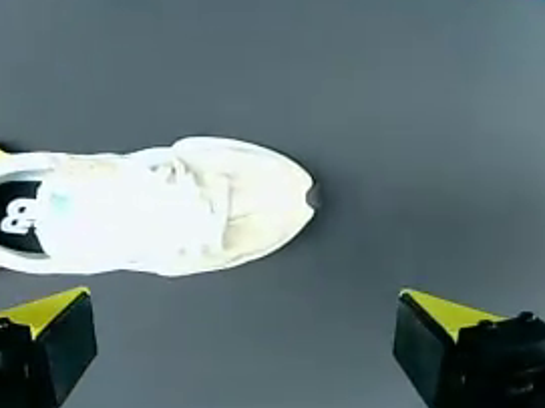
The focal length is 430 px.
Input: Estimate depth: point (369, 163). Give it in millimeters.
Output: It's 390 millimeters away.
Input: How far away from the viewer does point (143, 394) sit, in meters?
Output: Point (143, 394) sits about 0.370 meters away.
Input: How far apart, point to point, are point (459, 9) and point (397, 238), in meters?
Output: Somewhere around 0.258 meters.
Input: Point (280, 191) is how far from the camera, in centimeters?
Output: Depth: 30.9 centimeters.
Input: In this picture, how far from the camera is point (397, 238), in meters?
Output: 0.402 meters from the camera.
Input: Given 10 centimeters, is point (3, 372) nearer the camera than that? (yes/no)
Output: Yes
